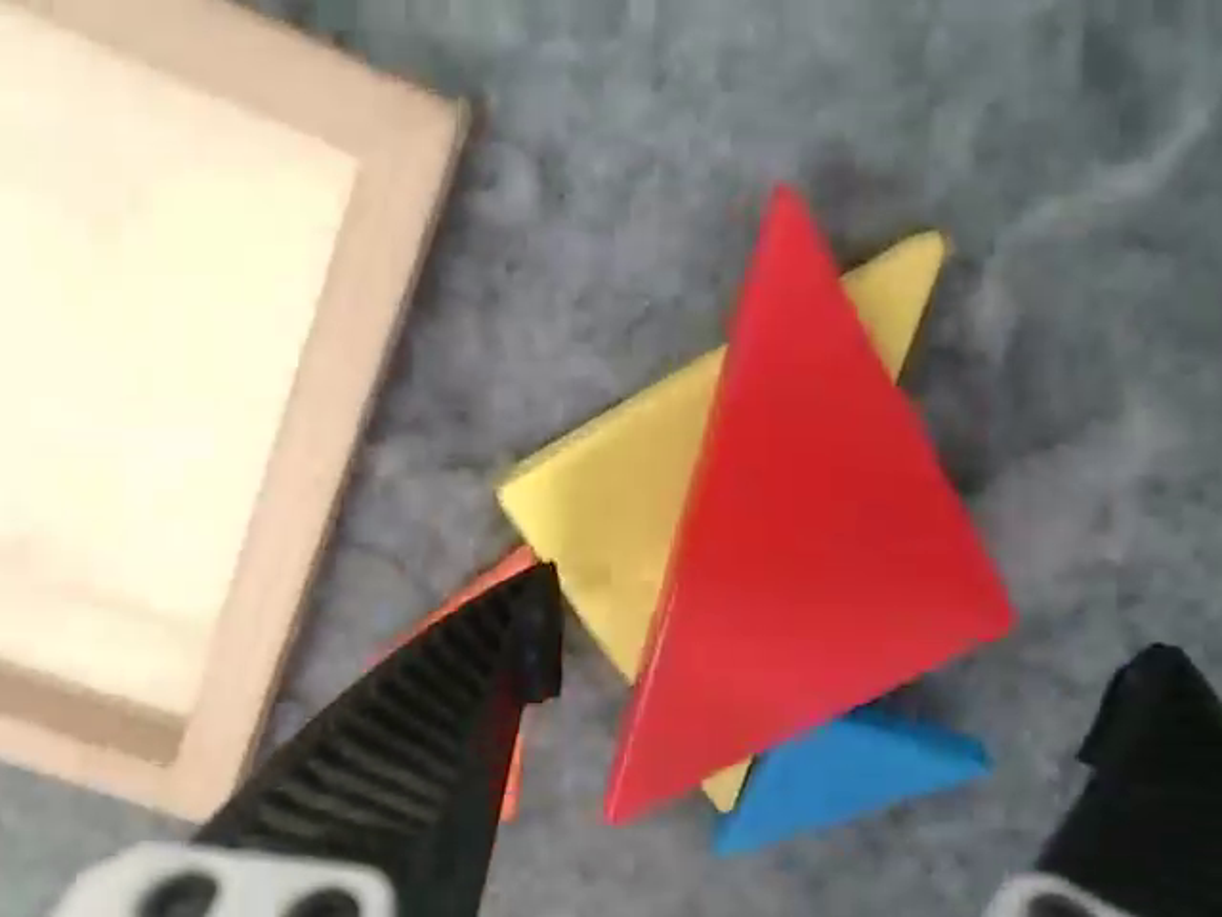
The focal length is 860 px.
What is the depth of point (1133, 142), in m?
0.111
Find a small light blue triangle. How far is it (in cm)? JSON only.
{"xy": [871, 759], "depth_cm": 13.6}
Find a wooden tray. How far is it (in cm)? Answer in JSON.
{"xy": [222, 190], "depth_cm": 11.4}
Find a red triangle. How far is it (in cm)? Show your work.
Position in the image: (829, 574)
Opposite edges: (688, 502), (1003, 589)
Span in pixels = √((1003 − 688)² + (589 − 502)²) = 327 px
True span ≈ 4.7 cm
Distance from the camera = focal length × true span / span in pixels = 860 × 4.7 / 327 = 12.4 cm
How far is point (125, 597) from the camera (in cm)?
13.6
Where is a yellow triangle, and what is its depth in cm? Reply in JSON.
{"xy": [592, 501], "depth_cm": 12.3}
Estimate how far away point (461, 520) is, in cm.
13.2
